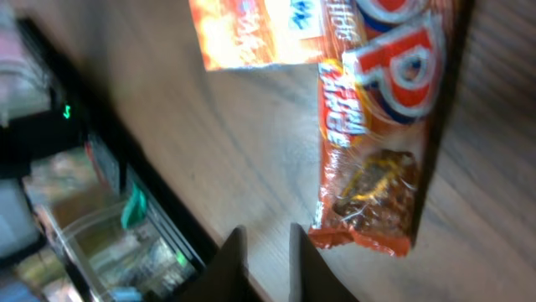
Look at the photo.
For someone standing across from the camera and looking straight back at it, is the shiny orange-red snack packet at (255,33) to the left or right of the wrapper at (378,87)? right
A graduated filter darkens the photo progressively toward its bottom edge. Which of the wrapper or the shiny orange-red snack packet at (255,33) gets darkened more? the wrapper
Approaching the wrapper to sweep it over to the shiny orange-red snack packet at (255,33): come at it from the right or left, in camera terms? right
